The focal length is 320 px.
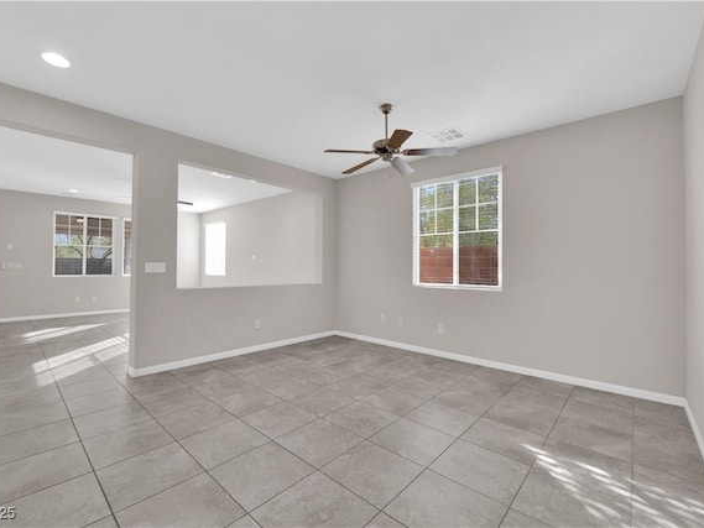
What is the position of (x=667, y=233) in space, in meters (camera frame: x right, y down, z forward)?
(3.01, -0.30, 3.22)

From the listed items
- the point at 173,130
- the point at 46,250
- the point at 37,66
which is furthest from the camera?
the point at 46,250

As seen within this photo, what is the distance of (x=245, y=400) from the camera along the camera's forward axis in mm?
3096

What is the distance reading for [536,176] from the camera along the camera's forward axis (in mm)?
3959

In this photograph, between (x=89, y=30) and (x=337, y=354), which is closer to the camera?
(x=89, y=30)

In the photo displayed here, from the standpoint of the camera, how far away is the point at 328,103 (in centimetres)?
329

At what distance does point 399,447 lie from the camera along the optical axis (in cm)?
234

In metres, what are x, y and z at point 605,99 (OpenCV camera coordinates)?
(2.45, -1.59, 3.24)

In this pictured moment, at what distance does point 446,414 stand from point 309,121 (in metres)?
3.34

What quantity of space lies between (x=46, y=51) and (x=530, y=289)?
5.16 m

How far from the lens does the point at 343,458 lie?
217 centimetres

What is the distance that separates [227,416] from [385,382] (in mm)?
1703

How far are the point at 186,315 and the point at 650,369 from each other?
5.13m

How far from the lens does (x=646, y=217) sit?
3310mm

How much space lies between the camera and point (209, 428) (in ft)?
8.29

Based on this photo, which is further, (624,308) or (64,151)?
(64,151)

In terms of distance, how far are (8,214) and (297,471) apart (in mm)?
9110

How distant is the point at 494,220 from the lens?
435 centimetres

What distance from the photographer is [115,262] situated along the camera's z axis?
8598 mm

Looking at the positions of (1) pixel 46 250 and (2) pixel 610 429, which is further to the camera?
(1) pixel 46 250

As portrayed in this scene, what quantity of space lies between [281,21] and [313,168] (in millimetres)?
3309

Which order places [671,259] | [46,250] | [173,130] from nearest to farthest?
[671,259], [173,130], [46,250]

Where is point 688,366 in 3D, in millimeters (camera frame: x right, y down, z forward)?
(2991, 916, 3006)
